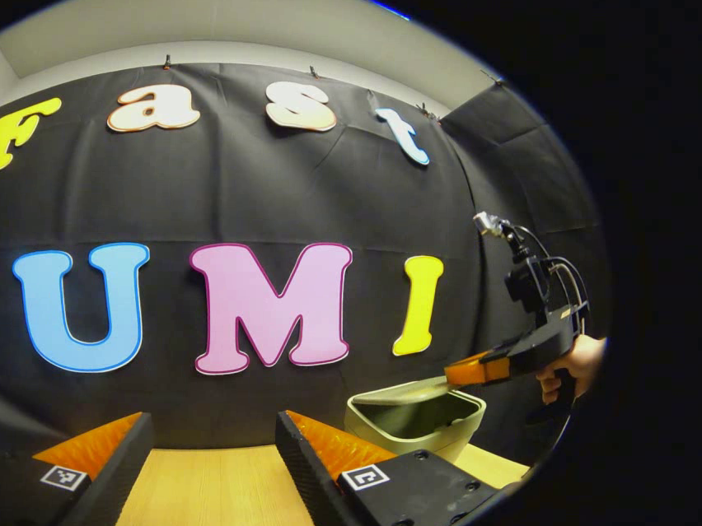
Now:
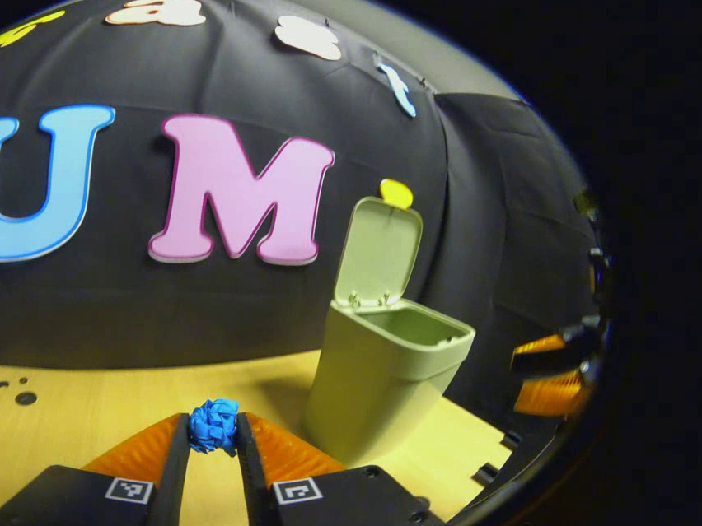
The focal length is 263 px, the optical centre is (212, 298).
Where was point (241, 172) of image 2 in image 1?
[265, 293]
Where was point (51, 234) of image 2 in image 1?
[118, 355]
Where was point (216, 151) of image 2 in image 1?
[240, 278]
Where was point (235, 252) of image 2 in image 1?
[269, 362]
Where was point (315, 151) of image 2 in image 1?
[332, 253]
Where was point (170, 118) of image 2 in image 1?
[196, 251]
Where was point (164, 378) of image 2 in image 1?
[217, 460]
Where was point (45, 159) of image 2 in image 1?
[102, 293]
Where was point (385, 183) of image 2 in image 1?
[410, 262]
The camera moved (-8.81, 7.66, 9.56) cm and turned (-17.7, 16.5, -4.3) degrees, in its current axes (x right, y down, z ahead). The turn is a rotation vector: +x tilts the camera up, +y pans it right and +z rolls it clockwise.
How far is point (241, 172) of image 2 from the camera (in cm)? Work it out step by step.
Same point in image 1: (265, 293)
Lens distortion: too large to triangulate
Estimated depth: about 41.5 cm
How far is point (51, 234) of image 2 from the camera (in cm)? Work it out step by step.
Same point in image 1: (118, 355)
Lens distortion: too large to triangulate
Estimated depth: about 36.3 cm
